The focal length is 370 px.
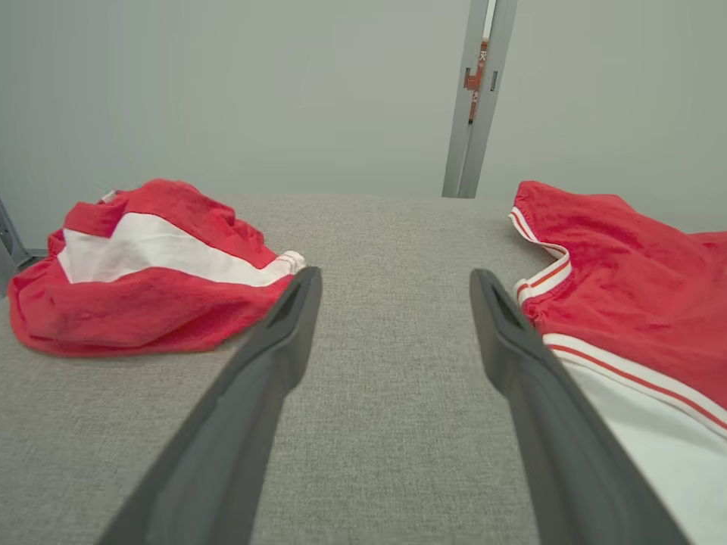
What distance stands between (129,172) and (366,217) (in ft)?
2.032

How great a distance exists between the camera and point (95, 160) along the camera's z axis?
753 mm

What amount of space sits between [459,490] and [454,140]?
0.681m

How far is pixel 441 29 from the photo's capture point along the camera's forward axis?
62.3 centimetres

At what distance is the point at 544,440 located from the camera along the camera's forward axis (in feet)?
0.199

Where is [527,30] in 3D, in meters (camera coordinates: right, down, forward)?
(0.294, -0.434, 0.621)

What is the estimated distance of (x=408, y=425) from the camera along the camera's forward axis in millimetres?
210

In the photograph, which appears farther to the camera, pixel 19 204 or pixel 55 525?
pixel 19 204

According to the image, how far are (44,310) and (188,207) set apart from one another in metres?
0.109

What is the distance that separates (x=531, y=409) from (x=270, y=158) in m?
0.765

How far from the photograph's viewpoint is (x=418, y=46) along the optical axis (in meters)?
0.637

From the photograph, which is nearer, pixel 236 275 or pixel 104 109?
pixel 236 275

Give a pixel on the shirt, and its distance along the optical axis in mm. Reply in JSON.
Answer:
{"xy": [694, 318], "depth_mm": 245}

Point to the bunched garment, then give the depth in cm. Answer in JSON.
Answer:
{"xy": [149, 265], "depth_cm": 22.1}

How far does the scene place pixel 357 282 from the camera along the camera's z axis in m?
0.305

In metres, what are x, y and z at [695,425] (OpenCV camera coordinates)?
(0.193, 0.089, 0.198)

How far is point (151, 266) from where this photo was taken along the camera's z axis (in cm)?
22.0

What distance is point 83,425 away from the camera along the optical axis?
20.8cm

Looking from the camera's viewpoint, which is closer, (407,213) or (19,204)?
(407,213)
